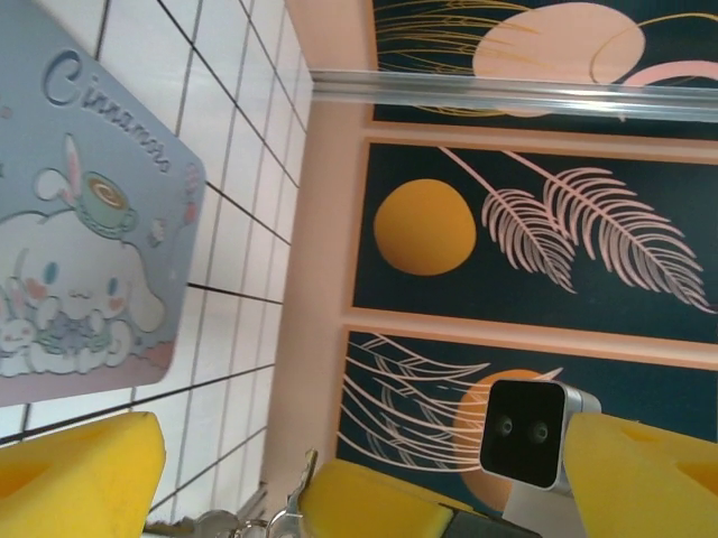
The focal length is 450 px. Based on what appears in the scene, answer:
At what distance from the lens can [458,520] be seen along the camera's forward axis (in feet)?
0.40

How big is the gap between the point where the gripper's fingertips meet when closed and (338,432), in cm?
70.7

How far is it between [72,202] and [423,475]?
0.72m

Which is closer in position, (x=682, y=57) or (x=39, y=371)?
(x=39, y=371)

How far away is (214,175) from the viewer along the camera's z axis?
44.3 cm

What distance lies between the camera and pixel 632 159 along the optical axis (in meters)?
0.77

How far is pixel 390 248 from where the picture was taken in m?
0.79

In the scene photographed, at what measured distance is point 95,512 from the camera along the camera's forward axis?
0.07 meters

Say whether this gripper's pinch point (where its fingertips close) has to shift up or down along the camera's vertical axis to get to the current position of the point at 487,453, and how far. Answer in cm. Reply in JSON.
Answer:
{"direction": "down", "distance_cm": 4.7}

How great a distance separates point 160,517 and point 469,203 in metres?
0.65

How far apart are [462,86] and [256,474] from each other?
29.39 inches

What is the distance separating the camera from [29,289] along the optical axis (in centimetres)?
15.0

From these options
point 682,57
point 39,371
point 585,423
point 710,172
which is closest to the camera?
point 585,423

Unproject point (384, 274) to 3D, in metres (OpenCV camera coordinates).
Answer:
(0.049, 0.005, 0.789)

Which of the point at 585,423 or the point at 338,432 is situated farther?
the point at 338,432

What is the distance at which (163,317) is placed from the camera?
0.24m

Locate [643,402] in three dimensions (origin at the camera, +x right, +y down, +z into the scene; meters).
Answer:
(0.466, 0.214, 0.715)

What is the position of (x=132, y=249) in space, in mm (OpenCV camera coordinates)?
(-103, -10, 203)

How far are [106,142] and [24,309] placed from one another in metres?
0.07

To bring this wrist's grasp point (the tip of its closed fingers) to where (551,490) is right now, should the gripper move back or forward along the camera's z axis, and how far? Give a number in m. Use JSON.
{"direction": "forward", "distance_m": 0.074}

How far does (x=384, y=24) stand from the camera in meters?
0.67

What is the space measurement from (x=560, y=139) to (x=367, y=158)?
1.137 ft

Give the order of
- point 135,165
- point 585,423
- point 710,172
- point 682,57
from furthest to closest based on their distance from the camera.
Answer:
point 710,172, point 682,57, point 135,165, point 585,423

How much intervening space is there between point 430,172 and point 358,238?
6.99 inches

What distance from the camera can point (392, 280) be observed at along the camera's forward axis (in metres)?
0.79

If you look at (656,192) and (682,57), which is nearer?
(682,57)

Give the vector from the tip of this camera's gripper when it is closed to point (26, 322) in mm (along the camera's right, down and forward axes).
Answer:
(-114, -17, 56)
